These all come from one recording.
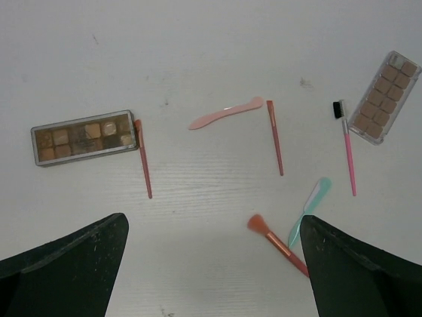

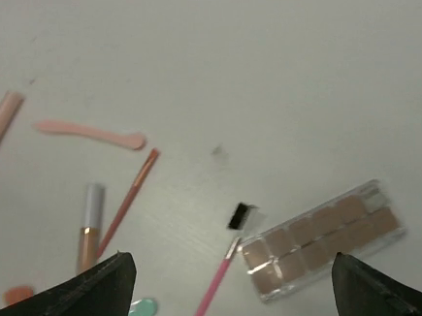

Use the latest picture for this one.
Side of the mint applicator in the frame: left.
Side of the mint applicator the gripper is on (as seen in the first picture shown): left
